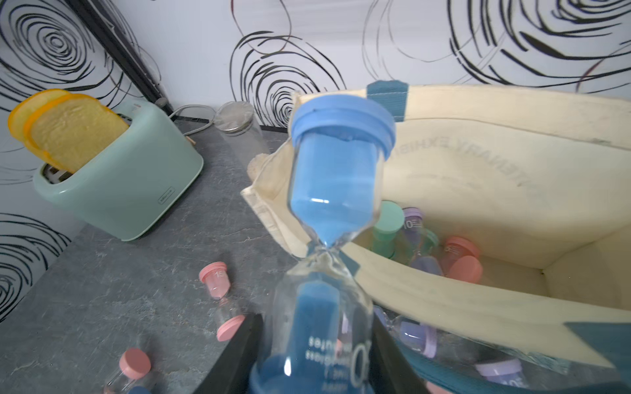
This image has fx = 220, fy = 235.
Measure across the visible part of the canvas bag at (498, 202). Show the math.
Actual span ≈ 18.9 cm
Edges: (478, 339), (515, 87)
Apparent span = √((515 - 478)² + (339 - 87)²) = 255 px
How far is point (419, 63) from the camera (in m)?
0.377
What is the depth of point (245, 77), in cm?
53.3
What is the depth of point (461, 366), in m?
0.269
